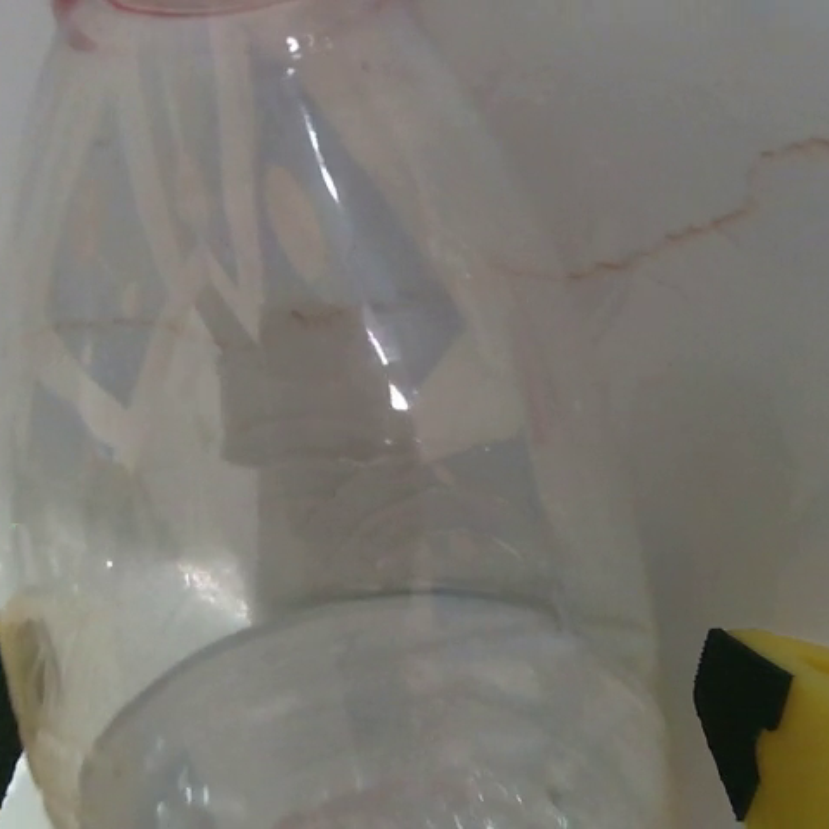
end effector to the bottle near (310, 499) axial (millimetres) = 17
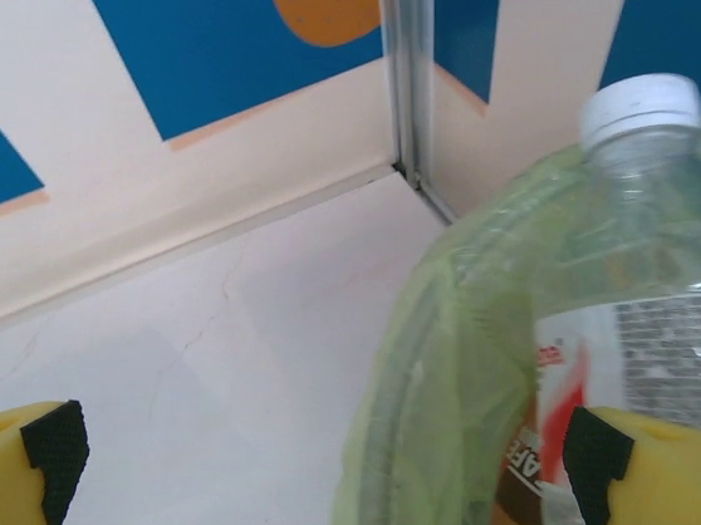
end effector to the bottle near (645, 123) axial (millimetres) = 78
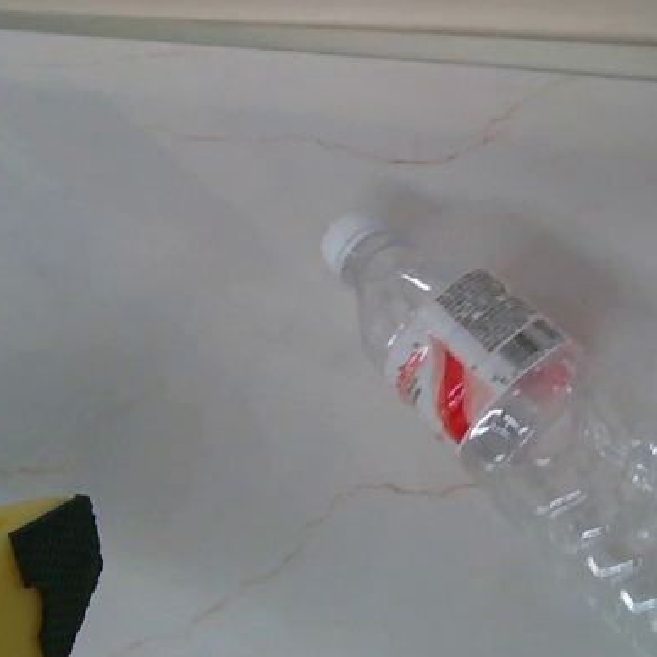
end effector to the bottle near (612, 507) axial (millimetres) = 133
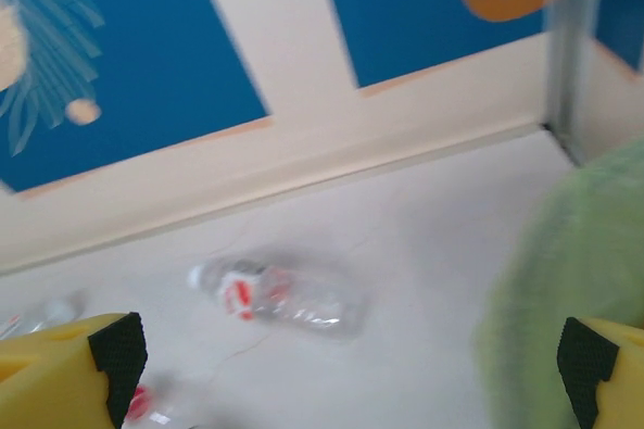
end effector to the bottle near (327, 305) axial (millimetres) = 265
